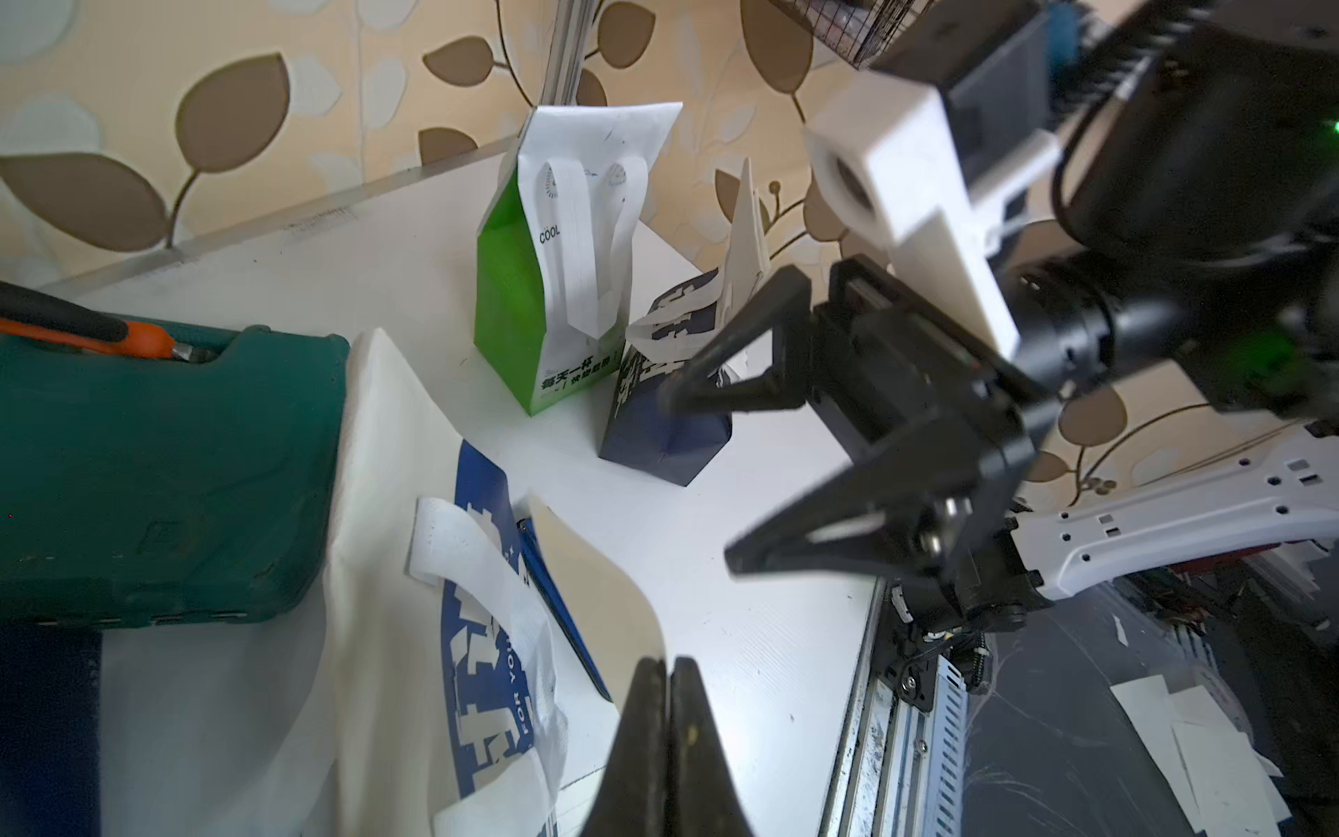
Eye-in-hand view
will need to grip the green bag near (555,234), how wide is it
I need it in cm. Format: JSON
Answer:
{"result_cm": 12.2}
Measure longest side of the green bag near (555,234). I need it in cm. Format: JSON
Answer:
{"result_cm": 25.0}
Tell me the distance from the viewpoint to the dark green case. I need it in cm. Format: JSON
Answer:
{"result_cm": 27.9}
